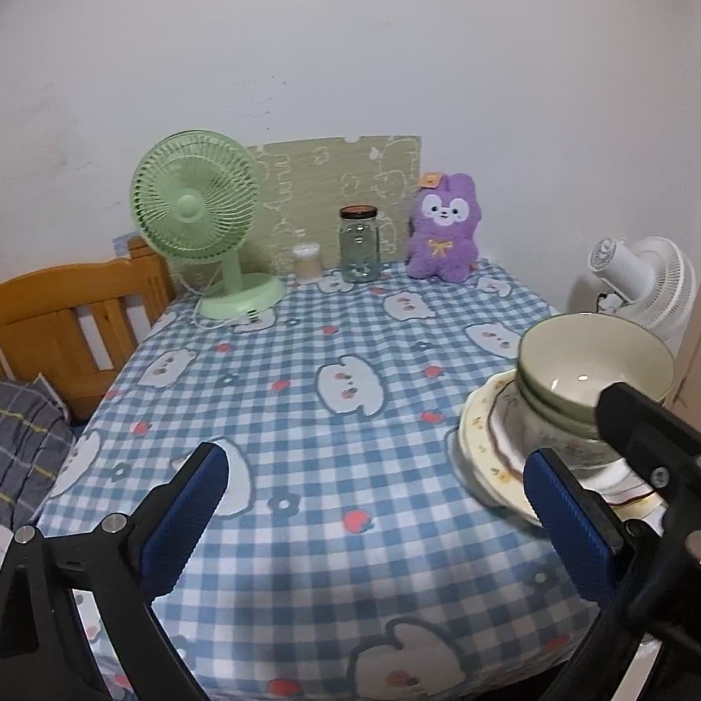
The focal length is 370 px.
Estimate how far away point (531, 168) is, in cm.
71.8
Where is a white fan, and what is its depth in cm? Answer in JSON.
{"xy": [653, 276], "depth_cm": 66.5}
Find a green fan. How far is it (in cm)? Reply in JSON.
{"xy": [195, 187], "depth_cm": 44.3}
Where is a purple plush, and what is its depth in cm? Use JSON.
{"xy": [447, 214], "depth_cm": 65.7}
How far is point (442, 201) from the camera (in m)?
0.663
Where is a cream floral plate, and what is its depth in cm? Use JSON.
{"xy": [626, 492], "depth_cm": 20.8}
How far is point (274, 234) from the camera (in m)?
0.721
